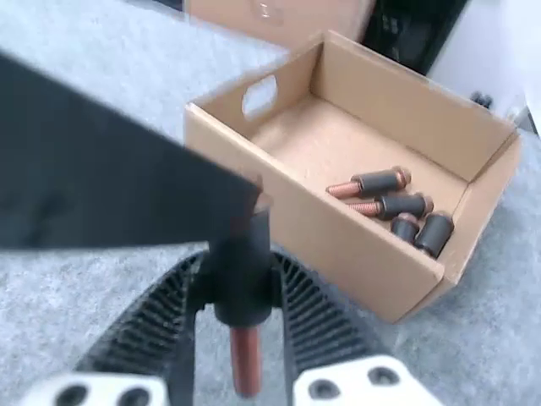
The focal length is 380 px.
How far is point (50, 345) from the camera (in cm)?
21.0
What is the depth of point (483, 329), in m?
0.257
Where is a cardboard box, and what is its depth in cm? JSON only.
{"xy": [348, 113], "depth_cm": 39.0}
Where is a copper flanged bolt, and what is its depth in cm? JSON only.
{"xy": [374, 183], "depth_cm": 30.6}
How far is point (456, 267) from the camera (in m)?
0.215
